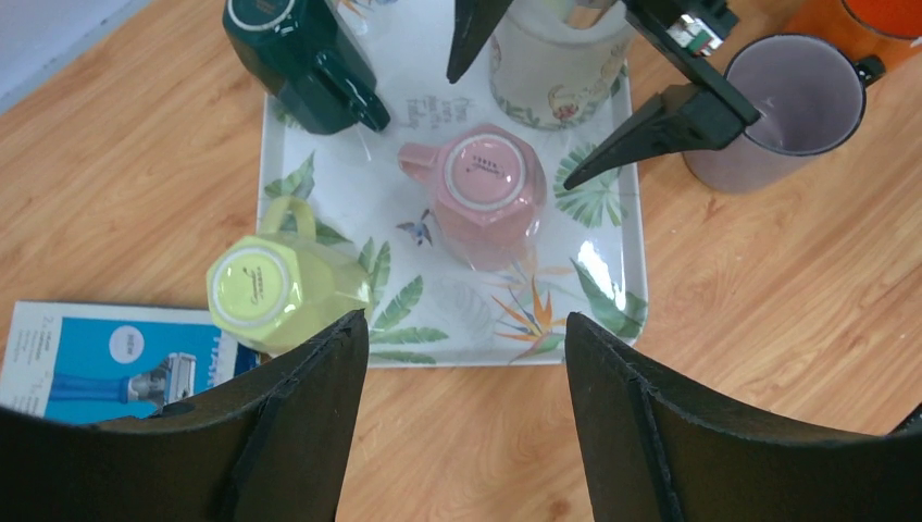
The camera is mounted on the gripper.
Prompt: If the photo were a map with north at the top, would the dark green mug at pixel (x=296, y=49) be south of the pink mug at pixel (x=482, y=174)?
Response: no

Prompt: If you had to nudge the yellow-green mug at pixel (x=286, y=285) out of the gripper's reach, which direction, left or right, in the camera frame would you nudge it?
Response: left

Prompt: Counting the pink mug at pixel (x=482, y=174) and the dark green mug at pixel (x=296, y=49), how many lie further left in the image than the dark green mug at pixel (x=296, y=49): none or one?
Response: none

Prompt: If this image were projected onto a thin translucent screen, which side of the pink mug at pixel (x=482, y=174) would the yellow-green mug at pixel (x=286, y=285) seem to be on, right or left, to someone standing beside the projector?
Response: left

